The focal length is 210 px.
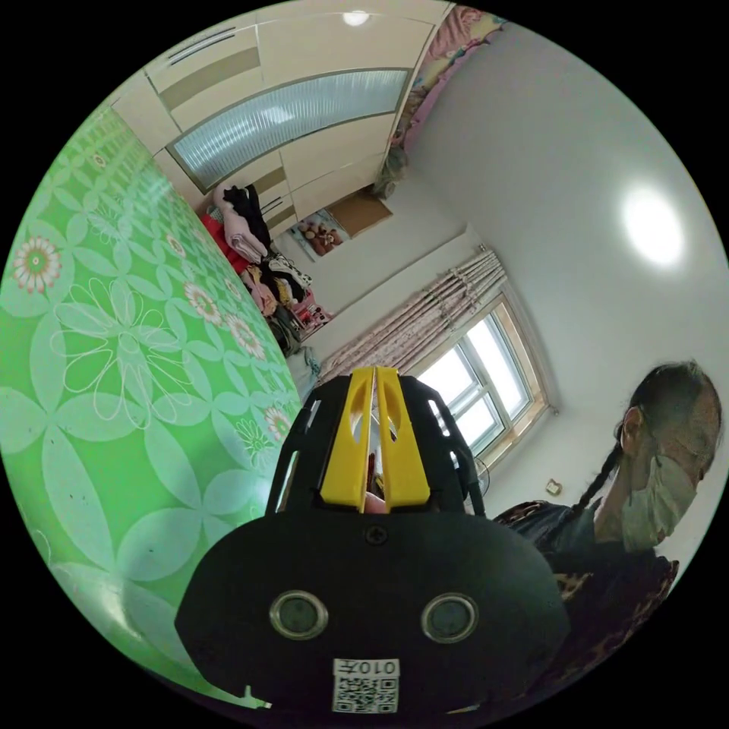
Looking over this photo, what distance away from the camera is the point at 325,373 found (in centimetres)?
204.1

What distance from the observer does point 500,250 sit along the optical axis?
6.982 feet

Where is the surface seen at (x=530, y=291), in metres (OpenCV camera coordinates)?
(2.067, -1.020, 2.115)

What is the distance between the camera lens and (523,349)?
268.5 cm

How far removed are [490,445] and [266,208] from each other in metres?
4.028

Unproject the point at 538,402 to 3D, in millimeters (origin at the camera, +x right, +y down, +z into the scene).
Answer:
(2889, 503, 2883)

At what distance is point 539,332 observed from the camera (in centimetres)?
235.1

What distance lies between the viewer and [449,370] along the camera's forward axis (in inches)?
109.55

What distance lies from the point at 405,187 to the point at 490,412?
3473mm

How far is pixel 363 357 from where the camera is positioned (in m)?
2.020

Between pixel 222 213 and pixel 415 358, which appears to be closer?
pixel 222 213

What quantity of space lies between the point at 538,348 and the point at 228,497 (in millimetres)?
3556

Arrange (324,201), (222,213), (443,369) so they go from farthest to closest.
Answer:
(443,369)
(324,201)
(222,213)

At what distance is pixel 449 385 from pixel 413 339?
107.9 centimetres

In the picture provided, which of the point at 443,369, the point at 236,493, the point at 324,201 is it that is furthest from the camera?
the point at 443,369

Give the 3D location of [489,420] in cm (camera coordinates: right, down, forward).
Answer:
(193.8, 76.2, 301.2)

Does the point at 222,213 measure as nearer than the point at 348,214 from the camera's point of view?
Yes

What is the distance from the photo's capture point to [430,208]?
2240 millimetres

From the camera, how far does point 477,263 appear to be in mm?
2177

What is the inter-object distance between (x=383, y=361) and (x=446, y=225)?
2.006 meters

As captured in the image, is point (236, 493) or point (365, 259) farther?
point (365, 259)

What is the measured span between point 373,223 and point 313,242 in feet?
2.462

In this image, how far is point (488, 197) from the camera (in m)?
1.694
